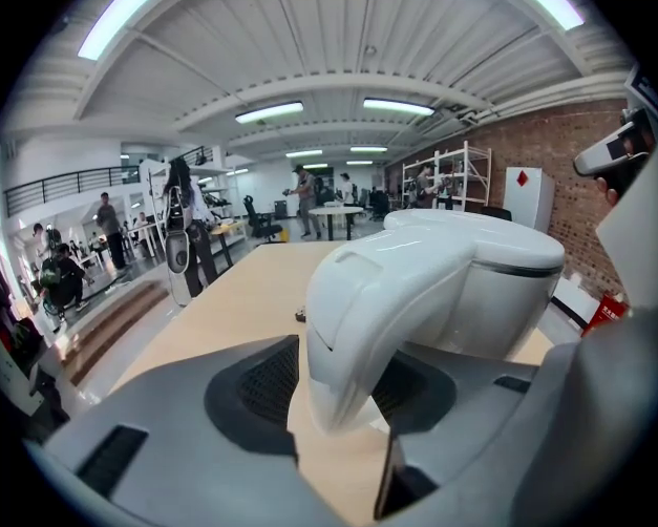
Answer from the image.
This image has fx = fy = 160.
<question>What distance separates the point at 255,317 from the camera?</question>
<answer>About 0.37 meters.</answer>
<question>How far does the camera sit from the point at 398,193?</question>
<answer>It's roughly 5.15 meters from the lens.</answer>
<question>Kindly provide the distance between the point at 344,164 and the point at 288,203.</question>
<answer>Close to 2.48 meters.</answer>
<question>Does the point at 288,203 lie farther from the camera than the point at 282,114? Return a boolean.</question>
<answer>True</answer>
